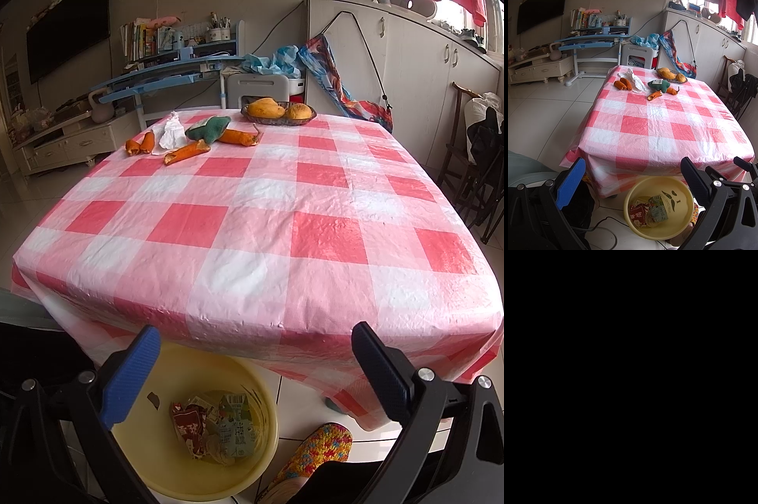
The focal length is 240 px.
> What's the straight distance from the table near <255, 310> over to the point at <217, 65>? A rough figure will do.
1.20 m.
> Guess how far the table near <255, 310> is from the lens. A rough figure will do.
0.13 m.
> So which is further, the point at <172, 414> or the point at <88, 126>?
The point at <88, 126>.
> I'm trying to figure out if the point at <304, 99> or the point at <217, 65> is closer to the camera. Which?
The point at <217, 65>.
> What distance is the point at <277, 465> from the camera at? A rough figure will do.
0.34 m.
